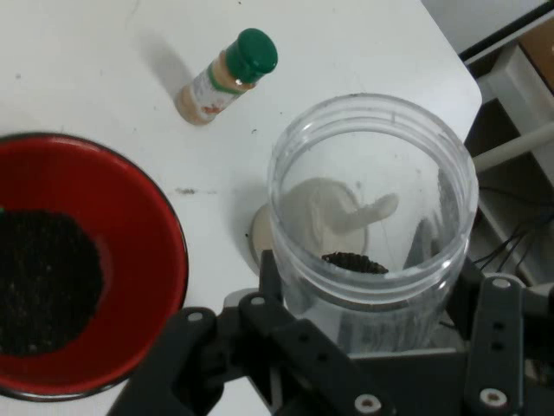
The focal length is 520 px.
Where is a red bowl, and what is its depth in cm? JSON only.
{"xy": [129, 260], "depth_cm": 35.8}
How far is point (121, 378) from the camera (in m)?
0.293
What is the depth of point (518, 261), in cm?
143.7
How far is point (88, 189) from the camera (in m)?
0.344
